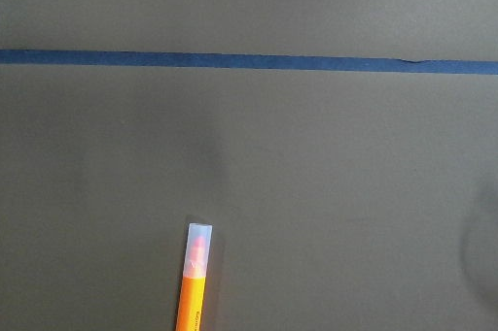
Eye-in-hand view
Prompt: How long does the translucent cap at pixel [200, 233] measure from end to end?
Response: ~0.037 m

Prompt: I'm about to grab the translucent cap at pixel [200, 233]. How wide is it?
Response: ~0.016 m

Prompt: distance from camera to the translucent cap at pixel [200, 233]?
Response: ~0.312 m

